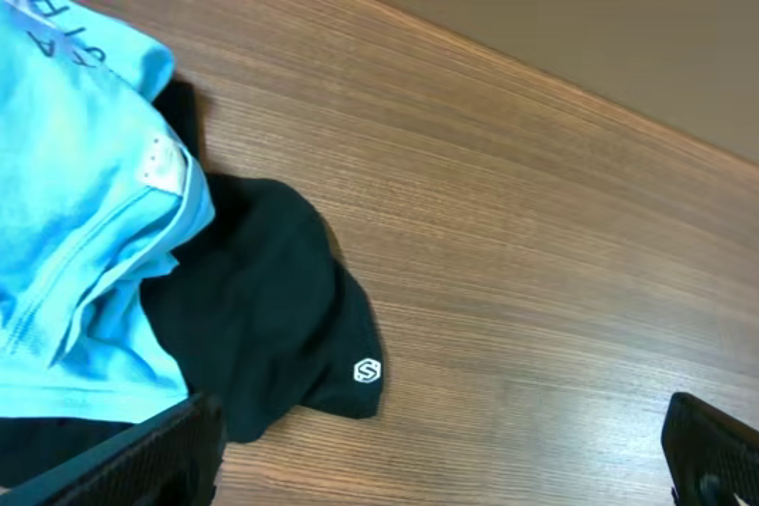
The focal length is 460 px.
The way the dark fabric at pixel (257, 309) must go, vertically in the frame, to land at the white label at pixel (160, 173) is up.
To sit at the horizontal centre of the frame, the white label should move right.
The logo sits, compared with the white label, to the right in the photo.
the on-screen vertical direction for getting the logo to the white label is up
To bring the dark fabric at pixel (257, 309) to the horizontal middle of the image, push it to the right.
